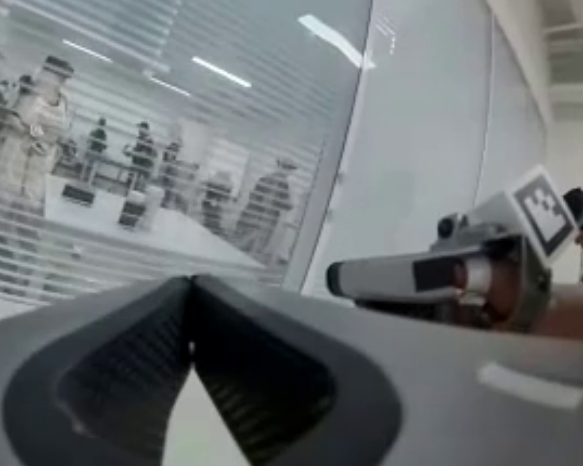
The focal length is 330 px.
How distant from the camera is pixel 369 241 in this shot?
1017 millimetres

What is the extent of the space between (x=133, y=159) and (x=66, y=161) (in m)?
0.12

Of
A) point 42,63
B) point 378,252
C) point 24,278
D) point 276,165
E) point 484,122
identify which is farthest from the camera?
point 484,122

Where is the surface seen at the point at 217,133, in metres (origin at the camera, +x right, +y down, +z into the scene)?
(-0.139, -0.192, 0.611)

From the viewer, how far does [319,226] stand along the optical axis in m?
0.87

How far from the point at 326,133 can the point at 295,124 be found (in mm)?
106

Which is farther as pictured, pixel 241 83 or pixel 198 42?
pixel 241 83

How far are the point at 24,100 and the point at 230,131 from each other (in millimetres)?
395

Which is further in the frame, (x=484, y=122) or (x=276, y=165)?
(x=484, y=122)

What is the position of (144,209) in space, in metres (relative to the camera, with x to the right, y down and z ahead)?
(-0.265, -0.034, 0.563)

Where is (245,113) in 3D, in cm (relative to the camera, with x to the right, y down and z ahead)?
(-8.6, -24.0, 63.8)

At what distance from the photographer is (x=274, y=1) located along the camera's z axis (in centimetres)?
60.0

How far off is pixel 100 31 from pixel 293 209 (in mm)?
577

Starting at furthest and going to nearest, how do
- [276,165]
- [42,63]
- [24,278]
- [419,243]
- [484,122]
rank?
[484,122]
[419,243]
[276,165]
[24,278]
[42,63]

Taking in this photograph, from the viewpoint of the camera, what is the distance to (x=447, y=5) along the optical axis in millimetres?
1132

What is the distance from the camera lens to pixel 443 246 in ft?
0.95

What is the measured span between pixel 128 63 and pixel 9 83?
0.683 ft

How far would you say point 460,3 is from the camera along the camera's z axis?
4.017 feet

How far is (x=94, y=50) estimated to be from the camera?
40.4cm

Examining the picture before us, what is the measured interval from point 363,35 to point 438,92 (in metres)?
0.48

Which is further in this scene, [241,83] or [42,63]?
[241,83]

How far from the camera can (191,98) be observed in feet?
1.81

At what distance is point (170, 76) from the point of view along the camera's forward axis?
0.51 m
